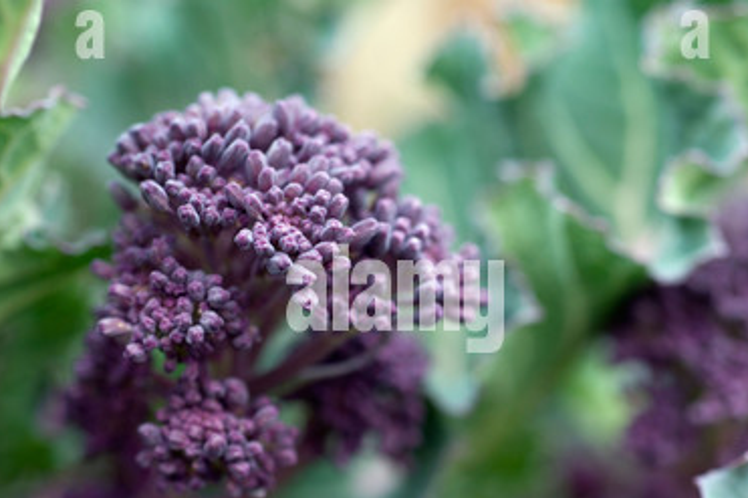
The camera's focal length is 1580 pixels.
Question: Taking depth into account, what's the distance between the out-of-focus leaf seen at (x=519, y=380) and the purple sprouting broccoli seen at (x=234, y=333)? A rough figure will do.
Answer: 12 centimeters

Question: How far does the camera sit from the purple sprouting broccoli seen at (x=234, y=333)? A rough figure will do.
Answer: 28 centimeters

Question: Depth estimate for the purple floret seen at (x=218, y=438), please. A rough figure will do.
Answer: 28 centimeters

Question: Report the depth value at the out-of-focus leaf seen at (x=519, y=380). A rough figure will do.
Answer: 38 centimeters

